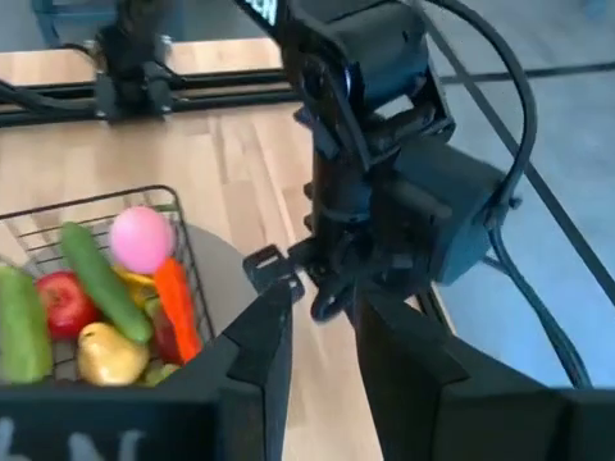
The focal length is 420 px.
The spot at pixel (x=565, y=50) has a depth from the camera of 2.72 meters.
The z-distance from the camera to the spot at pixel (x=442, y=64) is 2.45 meters.
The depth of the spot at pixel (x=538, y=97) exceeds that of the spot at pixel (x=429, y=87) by 2.14 meters.
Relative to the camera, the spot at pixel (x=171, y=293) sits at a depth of 0.45 meters.
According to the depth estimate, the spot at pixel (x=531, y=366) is 1.51 meters from the camera.
